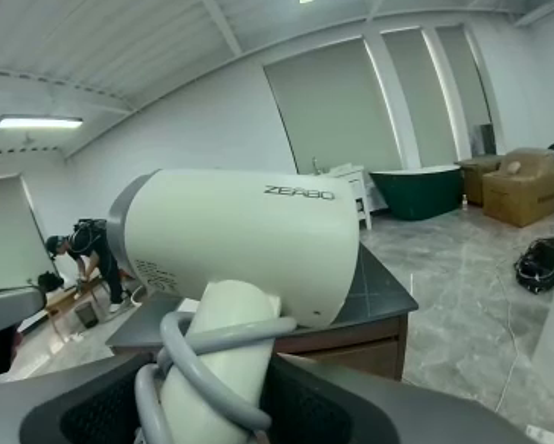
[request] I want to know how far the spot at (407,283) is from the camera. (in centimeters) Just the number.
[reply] 174.4
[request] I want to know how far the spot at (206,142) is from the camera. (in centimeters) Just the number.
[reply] 325.3
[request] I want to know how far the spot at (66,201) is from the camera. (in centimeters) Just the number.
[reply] 312.2
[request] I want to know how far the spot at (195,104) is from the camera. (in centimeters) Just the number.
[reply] 311.9
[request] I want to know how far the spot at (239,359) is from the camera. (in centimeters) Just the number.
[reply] 7.1
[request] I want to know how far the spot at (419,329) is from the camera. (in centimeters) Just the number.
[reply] 128.6
